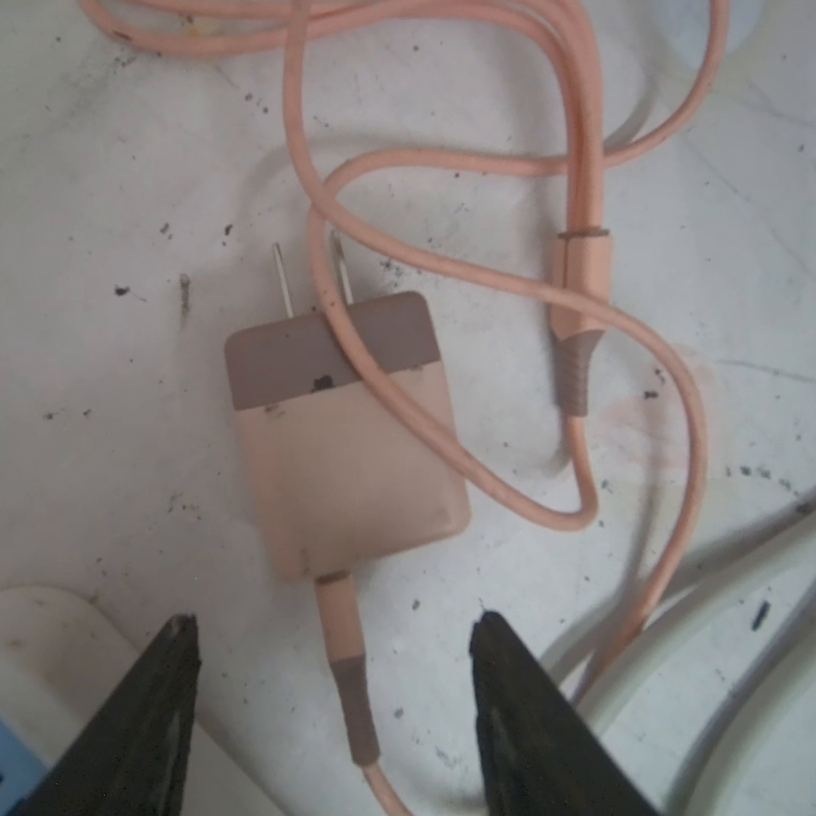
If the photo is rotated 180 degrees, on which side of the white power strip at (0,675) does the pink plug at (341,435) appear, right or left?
left
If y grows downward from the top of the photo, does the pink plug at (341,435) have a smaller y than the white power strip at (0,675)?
yes
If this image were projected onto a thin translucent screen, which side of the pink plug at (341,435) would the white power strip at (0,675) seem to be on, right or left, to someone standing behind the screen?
right
